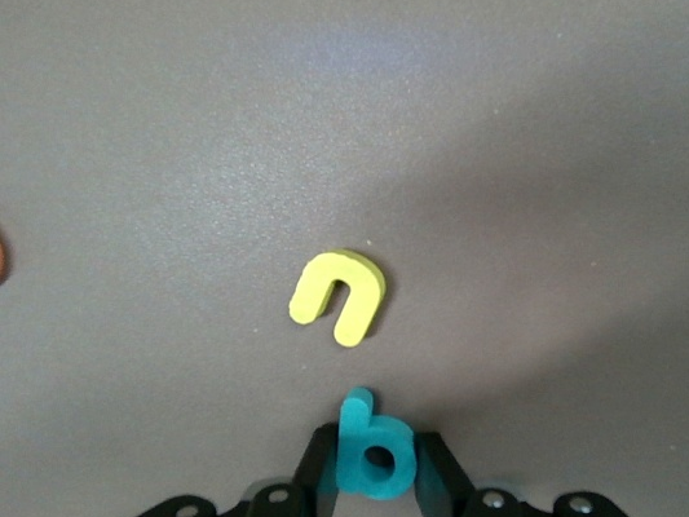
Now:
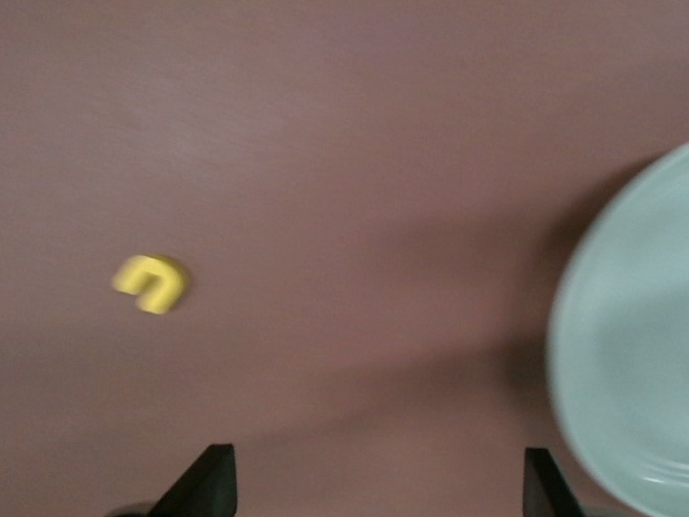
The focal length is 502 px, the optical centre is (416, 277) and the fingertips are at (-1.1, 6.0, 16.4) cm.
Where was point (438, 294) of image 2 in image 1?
out of view
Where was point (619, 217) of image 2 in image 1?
out of view
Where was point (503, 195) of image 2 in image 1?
out of view
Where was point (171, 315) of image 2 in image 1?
[373, 345]
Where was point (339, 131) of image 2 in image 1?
out of view
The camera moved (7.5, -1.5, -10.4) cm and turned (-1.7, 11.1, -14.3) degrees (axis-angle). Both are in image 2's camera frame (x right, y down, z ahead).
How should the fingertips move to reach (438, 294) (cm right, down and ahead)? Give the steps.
Same point in image 1: out of view, so can't triangulate
Estimated depth ≈ 24.6 cm
Right of the camera = (x - centre x) × depth / focal length = (438 - 416) × 24.6 / 502 = 1.1 cm
Down from the camera = (y - centre y) × depth / focal length = (294 - 277) × 24.6 / 502 = 0.8 cm
Offset = (right, down, depth) - fingertips = (1.1, 0.8, 24.6) - (-1.1, 6.0, 16.4) = (2.2, -5.2, 8.2) cm
Between the fingers? no
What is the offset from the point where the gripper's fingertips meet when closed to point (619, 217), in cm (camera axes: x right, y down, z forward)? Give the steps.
Same point in image 1: out of view, so can't triangulate
Estimated depth ≈ 22.2 cm
Right of the camera = (x - centre x) × depth / focal length = (619 - 416) × 22.2 / 502 = 9.0 cm
Down from the camera = (y - centre y) × depth / focal length = (217 - 277) × 22.2 / 502 = -2.7 cm
Offset = (right, down, depth) - fingertips = (9.0, -2.7, 22.2) - (-1.1, 6.0, 16.4) = (10.1, -8.7, 5.8) cm
Between the fingers? no
